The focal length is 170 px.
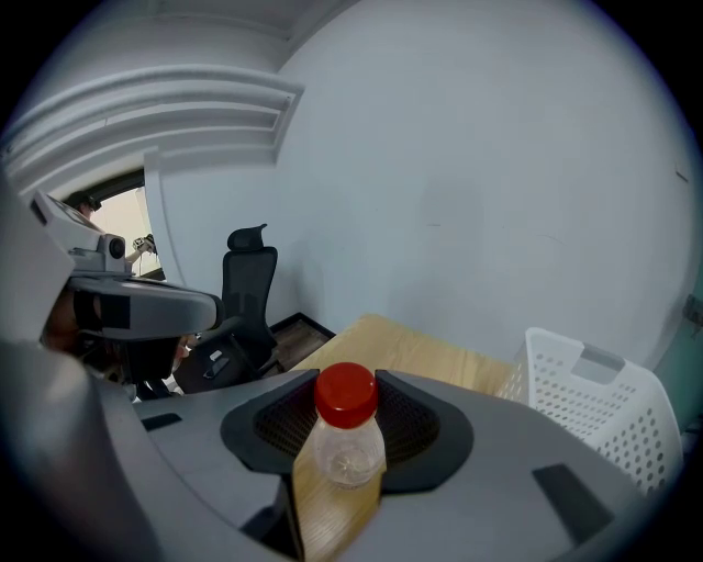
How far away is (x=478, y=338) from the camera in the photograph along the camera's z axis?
0.62 meters

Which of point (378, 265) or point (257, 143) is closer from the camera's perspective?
point (378, 265)

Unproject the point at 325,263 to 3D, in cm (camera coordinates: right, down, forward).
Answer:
(-17.2, -16.4, 115.8)

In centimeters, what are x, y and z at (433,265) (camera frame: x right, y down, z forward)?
(35.5, -9.5, 66.4)

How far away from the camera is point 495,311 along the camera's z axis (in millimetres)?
534

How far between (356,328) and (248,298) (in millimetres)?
744

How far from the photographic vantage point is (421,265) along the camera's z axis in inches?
27.68

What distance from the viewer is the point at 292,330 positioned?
64.24 inches

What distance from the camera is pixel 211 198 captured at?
92.9 cm

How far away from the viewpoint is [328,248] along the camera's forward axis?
1082 mm

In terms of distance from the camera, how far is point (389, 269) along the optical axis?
82.8 centimetres

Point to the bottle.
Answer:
[346, 451]

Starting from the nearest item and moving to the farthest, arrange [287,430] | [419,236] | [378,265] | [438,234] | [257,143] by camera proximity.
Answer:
[287,430], [438,234], [419,236], [378,265], [257,143]

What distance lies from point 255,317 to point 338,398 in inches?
38.01

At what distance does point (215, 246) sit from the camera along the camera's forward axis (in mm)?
1068

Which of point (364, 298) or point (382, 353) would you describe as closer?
point (382, 353)

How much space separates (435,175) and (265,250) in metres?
0.90

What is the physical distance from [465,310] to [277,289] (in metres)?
1.49
